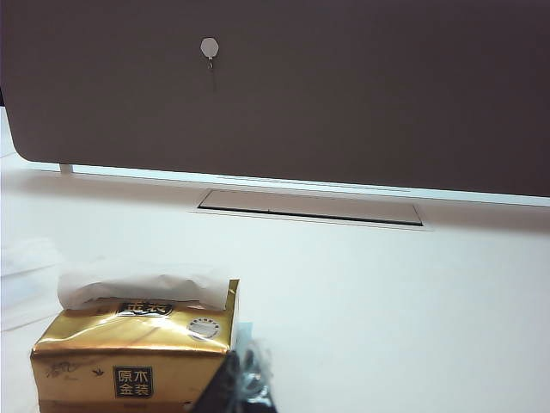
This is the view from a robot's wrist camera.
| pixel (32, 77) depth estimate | 29 inches |
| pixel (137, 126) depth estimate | 29 inches |
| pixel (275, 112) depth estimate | 28 inches |
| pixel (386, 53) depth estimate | 25 inches |
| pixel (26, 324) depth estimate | 15 inches |
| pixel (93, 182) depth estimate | 30 inches |
